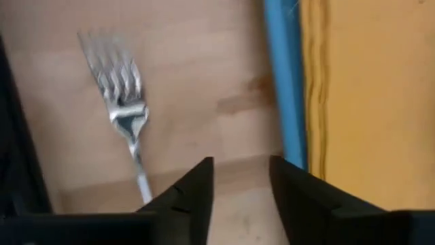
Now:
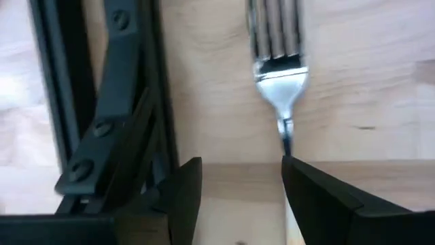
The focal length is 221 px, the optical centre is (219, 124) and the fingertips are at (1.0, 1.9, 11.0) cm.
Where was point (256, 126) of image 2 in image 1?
[113, 153]
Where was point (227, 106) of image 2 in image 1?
[88, 138]
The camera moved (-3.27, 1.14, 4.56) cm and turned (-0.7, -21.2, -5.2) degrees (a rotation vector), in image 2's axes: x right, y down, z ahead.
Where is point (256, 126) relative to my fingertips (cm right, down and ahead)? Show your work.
Same point in image 1: (113, 153)
Lens distortion: small
Without the rotation = (113, 153) rotated by (0.7, 21.2, 5.2) degrees = (200, 142)
Disparity in x = 200 - 256 = -56 px
Pixels from centre = 200 - 219 = -19 px
Depth = (focal length × move right - pixels from centre × move ahead) / disparity = (221 × (-3.27) - (-19) × 4.56) / (-56) = (-722.67 - (-86.64)) / (-56) = -636.03 / (-56) = 11.4 cm
Right of the camera = (x - centre x) × depth / focal length = (256 - 219) × 11.4 / 221 = 1.9 cm
Down from the camera = (y - centre y) × depth / focal length = (126 - 124) × 11.4 / 221 = 0.1 cm
Offset = (right, down, depth) - fingertips = (1.9, 0.1, 11.4) - (1.0, 1.9, 11.0) = (0.9, -1.8, 0.4) cm
Would the fingertips close on that exact spot? maybe
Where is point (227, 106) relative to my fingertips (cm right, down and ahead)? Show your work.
Same point in image 1: (88, 138)
Lens distortion: small
Without the rotation = (88, 138) rotated by (0.7, 21.2, 5.2) degrees = (182, 127)
Disparity in x = 182 - 227 = -45 px
Pixels from centre = 182 - 219 = -37 px
Depth = (focal length × move right - pixels from centre × move ahead) / disparity = (221 × (-3.27) - (-37) × 4.56) / (-45) = (-722.67 - (-168.72)) / (-45) = -553.95 / (-45) = 12.3 cm
Right of the camera = (x - centre x) × depth / focal length = (227 - 219) × 12.3 / 221 = 0.4 cm
Down from the camera = (y - centre y) × depth / focal length = (106 - 124) × 12.3 / 221 = -1.0 cm
Offset = (right, down, depth) - fingertips = (0.4, -1.0, 12.3) - (1.0, 1.9, 11.0) = (-0.6, -2.9, 1.3) cm
Would the fingertips close on that exact spot? no
